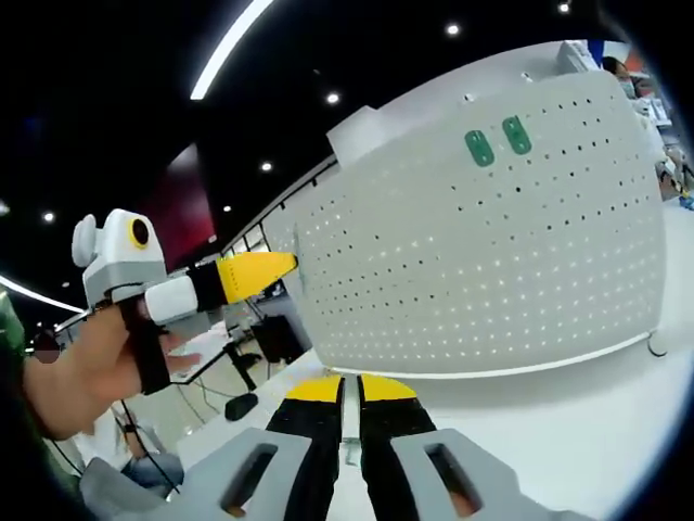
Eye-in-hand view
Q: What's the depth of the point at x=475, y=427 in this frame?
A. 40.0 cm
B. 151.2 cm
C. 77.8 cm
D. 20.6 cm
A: D. 20.6 cm
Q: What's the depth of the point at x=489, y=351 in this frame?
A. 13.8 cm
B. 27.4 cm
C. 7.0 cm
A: B. 27.4 cm
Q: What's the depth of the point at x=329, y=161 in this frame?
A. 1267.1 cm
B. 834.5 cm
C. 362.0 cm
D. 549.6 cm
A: C. 362.0 cm
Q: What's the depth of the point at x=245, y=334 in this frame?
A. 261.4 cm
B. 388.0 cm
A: B. 388.0 cm
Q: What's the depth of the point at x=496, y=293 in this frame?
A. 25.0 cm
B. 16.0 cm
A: A. 25.0 cm
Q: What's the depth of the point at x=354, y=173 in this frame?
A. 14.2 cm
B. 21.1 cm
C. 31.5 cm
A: C. 31.5 cm
